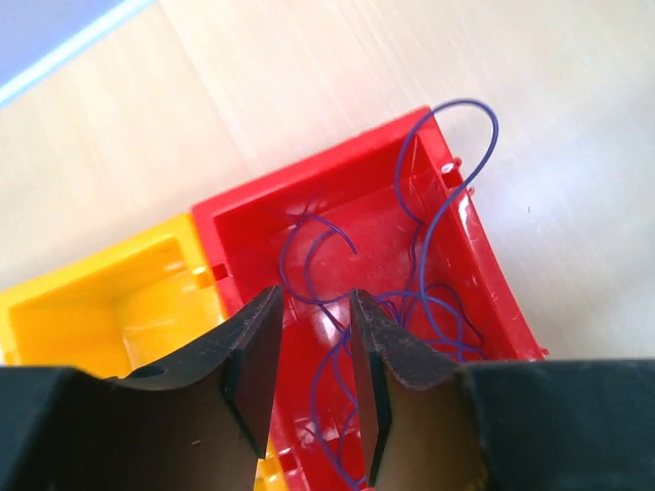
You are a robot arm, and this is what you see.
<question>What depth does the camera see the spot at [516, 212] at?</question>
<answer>23.9 centimeters or so.</answer>
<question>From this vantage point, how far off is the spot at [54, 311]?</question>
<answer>Close to 22.8 centimeters.</answer>
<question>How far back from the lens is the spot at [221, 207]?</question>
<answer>Roughly 18.7 centimeters from the viewpoint.</answer>
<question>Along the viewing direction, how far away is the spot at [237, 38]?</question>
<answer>About 27.6 centimeters from the camera.</answer>
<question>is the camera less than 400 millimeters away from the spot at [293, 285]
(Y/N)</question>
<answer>Y</answer>
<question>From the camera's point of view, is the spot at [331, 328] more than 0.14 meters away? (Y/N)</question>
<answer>Y</answer>
